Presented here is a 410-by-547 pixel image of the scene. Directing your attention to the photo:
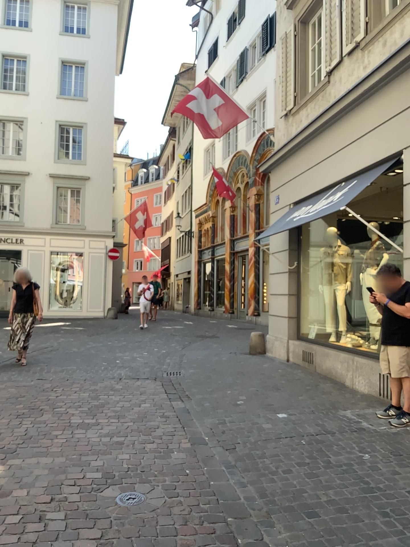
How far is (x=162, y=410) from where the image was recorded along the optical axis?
4.82 m

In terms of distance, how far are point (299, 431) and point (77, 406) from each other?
2299mm

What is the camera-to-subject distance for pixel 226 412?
15.7ft

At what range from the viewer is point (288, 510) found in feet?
9.16

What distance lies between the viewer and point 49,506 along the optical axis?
272 cm

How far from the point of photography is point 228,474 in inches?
130

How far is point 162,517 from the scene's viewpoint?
2.66 meters

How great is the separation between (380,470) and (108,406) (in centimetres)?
276

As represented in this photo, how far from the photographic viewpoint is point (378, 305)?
472 centimetres

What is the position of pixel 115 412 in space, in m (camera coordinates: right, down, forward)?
(-0.92, 1.42, 4.66)

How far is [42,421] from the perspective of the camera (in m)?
4.31

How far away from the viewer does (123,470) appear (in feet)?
10.7

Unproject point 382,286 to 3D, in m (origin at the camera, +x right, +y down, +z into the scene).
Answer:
(1.77, 0.14, 4.61)

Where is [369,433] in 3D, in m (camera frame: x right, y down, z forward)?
(1.45, 1.44, 4.08)
